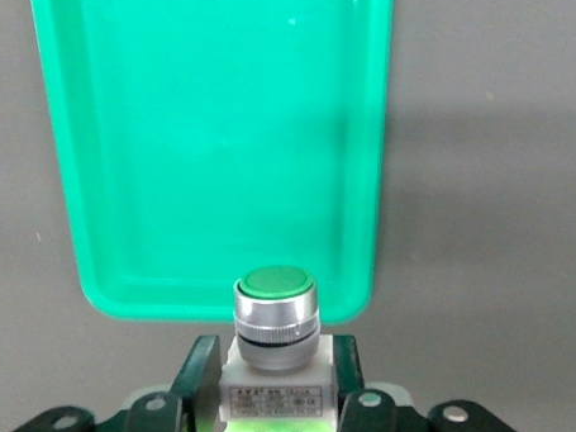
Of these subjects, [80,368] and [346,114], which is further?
[80,368]

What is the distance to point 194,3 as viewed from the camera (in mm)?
379

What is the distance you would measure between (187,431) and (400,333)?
15.78 inches

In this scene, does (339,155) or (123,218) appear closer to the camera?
(339,155)

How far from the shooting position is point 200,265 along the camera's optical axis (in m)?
0.471

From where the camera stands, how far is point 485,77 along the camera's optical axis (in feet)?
1.290

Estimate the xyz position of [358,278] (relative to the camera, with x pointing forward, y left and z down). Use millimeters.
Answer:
(441, -64, 55)

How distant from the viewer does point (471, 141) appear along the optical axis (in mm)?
415

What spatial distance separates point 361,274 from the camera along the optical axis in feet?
1.439

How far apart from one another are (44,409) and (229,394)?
0.496m

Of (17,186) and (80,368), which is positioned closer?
(17,186)

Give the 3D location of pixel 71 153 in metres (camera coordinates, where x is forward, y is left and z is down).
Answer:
(0.404, 0.176, -0.051)

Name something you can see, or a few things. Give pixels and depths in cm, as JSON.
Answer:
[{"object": "green button", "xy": [277, 318], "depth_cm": 15.3}]

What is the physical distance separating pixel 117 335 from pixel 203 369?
40.7cm

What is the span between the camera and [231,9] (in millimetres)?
380

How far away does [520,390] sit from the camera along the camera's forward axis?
0.520 meters

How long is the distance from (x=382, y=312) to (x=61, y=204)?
32.1cm

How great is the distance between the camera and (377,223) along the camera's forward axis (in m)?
0.449
